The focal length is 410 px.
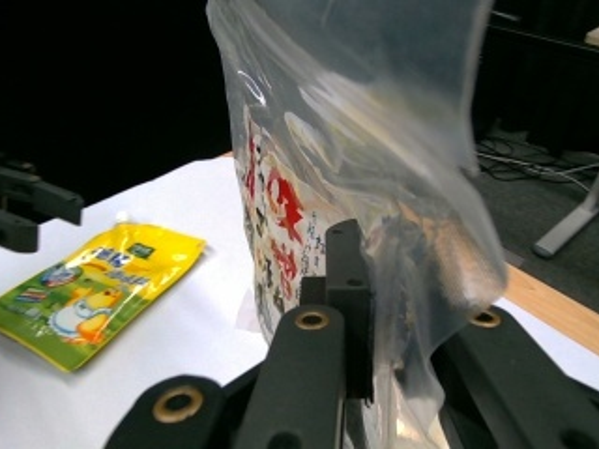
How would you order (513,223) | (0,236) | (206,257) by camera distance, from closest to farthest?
(0,236) < (206,257) < (513,223)

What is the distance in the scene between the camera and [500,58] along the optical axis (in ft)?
5.801

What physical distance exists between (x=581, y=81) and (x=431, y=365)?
2.122 meters

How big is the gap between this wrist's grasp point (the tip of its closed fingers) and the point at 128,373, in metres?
0.378

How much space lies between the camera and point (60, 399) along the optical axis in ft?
1.293

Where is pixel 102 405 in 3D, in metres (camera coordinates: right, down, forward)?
(-0.180, 0.166, 0.388)

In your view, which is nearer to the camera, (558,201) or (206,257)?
(206,257)

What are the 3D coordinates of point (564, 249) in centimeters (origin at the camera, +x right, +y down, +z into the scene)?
(98.3, 9.4, 142.2)

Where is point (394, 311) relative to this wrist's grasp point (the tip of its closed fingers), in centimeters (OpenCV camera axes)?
(-0.1, 1.0, -3.6)

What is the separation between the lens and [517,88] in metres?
1.931

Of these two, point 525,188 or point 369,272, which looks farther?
point 525,188

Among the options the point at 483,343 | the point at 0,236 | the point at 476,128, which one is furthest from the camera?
the point at 476,128

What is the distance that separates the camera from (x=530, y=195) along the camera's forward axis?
5.475 feet

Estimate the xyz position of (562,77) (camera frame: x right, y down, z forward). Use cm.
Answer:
(119.4, -66.9, 173.8)

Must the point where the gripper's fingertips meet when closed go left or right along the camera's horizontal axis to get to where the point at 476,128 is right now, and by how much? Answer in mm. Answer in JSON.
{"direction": "right", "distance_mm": 860}

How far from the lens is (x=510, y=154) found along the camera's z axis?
75.18 inches

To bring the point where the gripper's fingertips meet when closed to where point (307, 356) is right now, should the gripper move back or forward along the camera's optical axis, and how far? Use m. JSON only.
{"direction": "back", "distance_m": 0.051}

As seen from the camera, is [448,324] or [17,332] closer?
[448,324]

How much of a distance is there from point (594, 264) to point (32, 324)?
5.299ft

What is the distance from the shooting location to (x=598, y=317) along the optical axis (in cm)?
43.3

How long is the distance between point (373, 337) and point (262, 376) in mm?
31

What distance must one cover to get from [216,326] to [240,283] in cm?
6.3

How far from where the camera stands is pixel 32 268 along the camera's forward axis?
52.7 cm

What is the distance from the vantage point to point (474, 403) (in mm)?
59

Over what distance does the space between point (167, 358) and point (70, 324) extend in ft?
0.349

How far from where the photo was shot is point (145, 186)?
0.659 meters

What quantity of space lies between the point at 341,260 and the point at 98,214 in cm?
60.1
